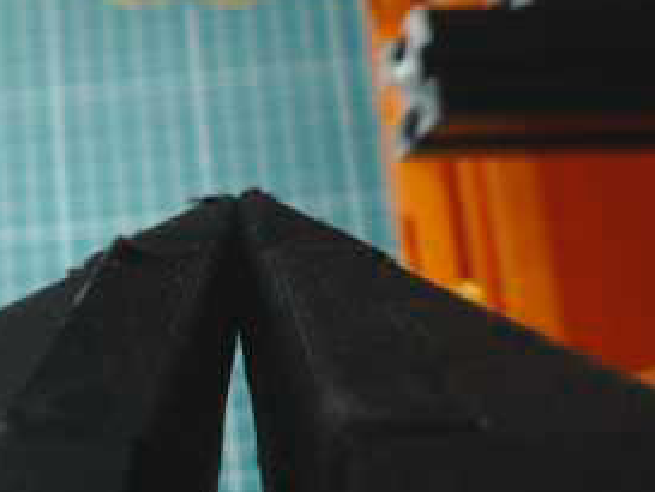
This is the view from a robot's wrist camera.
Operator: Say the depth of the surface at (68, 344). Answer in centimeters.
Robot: 10.1
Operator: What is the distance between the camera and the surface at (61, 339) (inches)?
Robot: 4.0
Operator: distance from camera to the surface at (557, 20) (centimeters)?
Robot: 25.7
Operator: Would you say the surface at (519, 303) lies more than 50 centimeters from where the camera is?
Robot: no
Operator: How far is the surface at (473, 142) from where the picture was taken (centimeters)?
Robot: 26.1
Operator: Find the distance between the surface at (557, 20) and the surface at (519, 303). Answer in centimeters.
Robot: 4.8
